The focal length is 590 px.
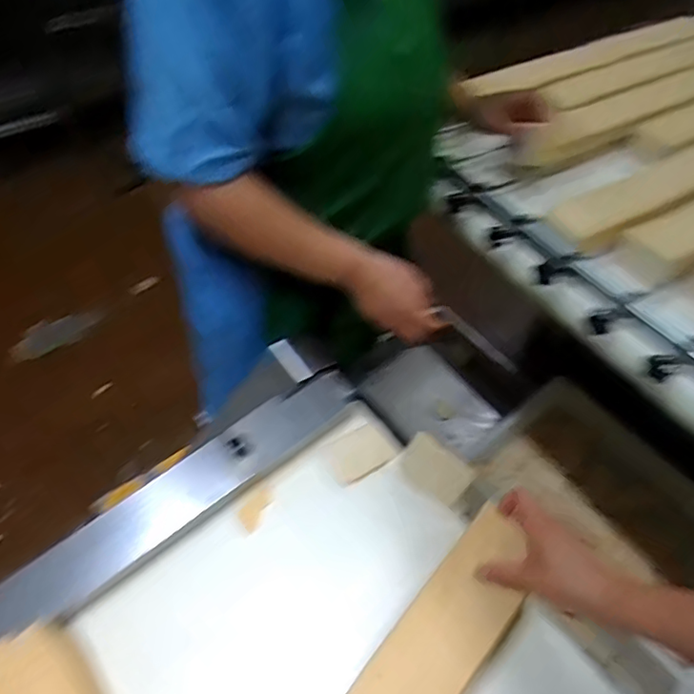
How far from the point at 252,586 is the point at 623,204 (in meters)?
0.911

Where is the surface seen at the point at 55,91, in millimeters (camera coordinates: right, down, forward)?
(-1170, -1025, 2361)

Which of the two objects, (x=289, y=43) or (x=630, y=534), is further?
(x=630, y=534)

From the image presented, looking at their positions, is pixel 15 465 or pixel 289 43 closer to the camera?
pixel 289 43

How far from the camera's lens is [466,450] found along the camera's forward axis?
1650mm

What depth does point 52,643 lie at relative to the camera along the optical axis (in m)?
0.568

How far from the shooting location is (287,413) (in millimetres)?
762

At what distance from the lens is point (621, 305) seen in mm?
749

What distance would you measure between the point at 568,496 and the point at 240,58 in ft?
4.535

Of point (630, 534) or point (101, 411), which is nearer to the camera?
point (630, 534)

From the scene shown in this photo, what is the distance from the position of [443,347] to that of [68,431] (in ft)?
4.212

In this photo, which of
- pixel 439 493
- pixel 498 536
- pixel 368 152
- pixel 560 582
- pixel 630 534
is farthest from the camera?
pixel 630 534

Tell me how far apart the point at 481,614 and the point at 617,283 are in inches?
18.50

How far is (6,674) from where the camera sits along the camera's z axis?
543mm

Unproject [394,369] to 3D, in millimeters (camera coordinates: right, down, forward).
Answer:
(147, 70, 1833)

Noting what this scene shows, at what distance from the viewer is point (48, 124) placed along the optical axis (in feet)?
8.133

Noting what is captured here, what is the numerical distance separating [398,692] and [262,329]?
0.558 m

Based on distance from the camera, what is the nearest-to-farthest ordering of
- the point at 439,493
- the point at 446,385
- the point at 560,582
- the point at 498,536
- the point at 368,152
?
1. the point at 560,582
2. the point at 498,536
3. the point at 439,493
4. the point at 368,152
5. the point at 446,385

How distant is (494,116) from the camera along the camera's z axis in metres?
0.886

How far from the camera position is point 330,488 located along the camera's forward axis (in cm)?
67.2

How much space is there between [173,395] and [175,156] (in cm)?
151.5

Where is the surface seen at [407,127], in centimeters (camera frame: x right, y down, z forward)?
(7.7, -27.8, 74.5)

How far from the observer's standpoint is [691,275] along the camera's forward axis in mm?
756
